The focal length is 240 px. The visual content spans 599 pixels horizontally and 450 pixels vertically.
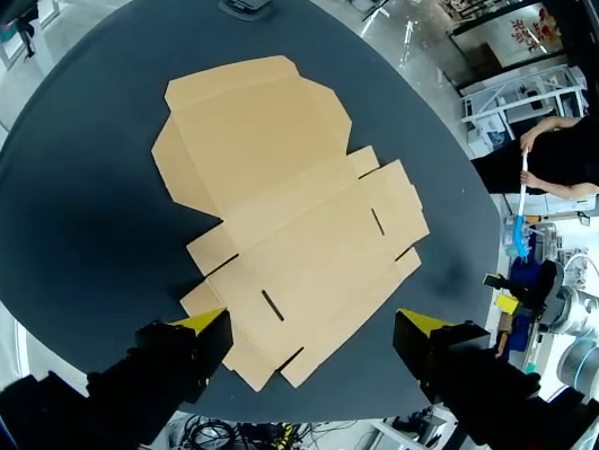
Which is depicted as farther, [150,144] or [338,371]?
[338,371]

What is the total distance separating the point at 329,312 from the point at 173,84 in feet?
1.133

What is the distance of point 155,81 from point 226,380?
1.175 feet

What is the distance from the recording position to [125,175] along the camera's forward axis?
0.194 meters

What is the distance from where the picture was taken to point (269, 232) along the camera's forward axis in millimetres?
261

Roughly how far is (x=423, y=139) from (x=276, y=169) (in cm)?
34.5

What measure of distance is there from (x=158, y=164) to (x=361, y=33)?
216.0 centimetres

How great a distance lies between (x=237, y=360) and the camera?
0.228 m

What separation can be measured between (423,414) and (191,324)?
232.1 cm

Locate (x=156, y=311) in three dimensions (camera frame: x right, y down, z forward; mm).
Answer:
(-147, 87, 199)

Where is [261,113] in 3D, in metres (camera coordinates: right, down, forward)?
(-0.048, -0.136, 0.267)

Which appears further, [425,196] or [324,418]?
[425,196]

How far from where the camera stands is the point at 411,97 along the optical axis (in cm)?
43.0

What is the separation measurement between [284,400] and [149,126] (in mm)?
368

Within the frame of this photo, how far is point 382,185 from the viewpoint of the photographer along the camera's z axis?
349mm

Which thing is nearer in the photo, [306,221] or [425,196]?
[306,221]

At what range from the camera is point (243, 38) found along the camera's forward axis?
26.0 cm

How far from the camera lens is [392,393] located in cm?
33.8

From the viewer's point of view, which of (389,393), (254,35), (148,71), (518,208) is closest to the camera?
(148,71)

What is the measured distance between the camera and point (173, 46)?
21.4 cm

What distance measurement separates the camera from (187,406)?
195mm

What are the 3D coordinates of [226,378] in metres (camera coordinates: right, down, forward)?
(-0.087, 0.174, 0.223)

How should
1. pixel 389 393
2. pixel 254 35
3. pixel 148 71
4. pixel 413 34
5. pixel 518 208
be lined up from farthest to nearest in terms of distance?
pixel 518 208 → pixel 413 34 → pixel 389 393 → pixel 254 35 → pixel 148 71
